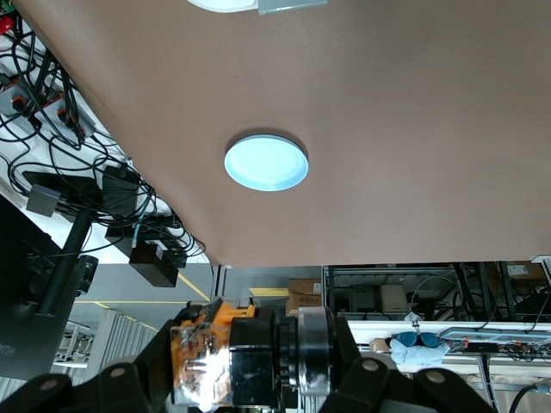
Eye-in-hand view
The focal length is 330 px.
Query: Let me know the depth of point column 197, row 224.
(A) 1.017 m
(B) 0.563 m
Result: (A)
Query: Let me know the depth of point column 35, row 274.
(A) 0.808 m
(B) 0.446 m
(C) 0.246 m
Result: (A)
Query: Let me know the depth of point column 136, row 104.
(A) 0.620 m
(B) 0.129 m
(C) 0.367 m
(D) 0.217 m
Result: (A)
Query: Let me know the depth of point column 297, row 163.
(A) 0.740 m
(B) 1.409 m
Result: (A)
Query: Let me know the depth of point column 300, row 347.
(A) 0.388 m
(B) 0.131 m
(C) 0.225 m
(D) 0.076 m
Result: (B)
Query: Let me know the depth of point column 54, row 286.
(A) 0.424 m
(B) 0.228 m
(C) 0.789 m
(D) 0.122 m
Result: (C)
Query: What distance separates point column 186, row 220 from the camera?
(A) 0.338 m
(B) 0.993 m
(C) 0.579 m
(D) 0.197 m
Result: (B)
Query: How far off is point column 54, row 286 from point column 136, row 104?
(A) 0.838 m
(B) 0.496 m
Result: (B)
